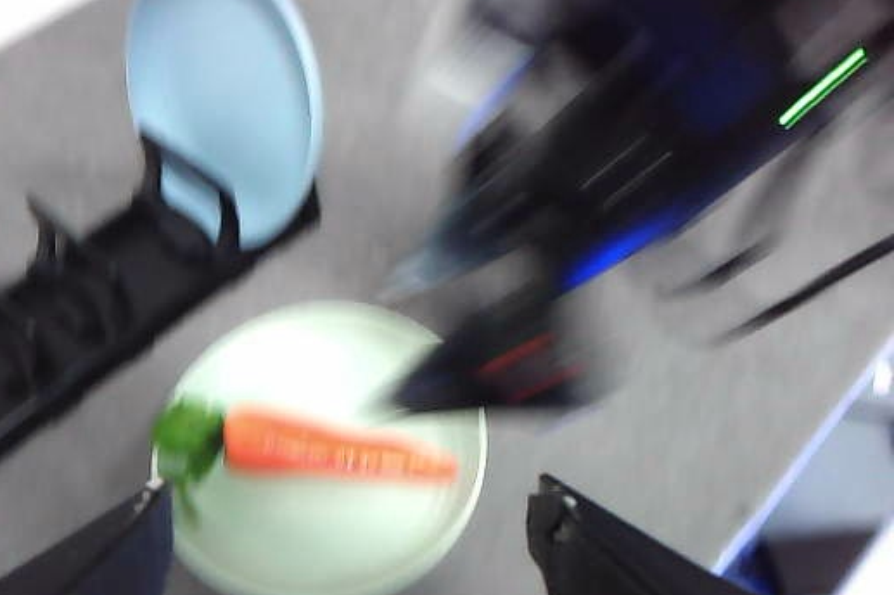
how far sideways is the plate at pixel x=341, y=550 from the tool tip
In millimeters, please.
7 to the left
For the carrot, what's the left/right correction for the gripper (millimeters)?
13 to the left
Would the carrot remain out ahead of the end effector after it moves 200mm forward?
Yep
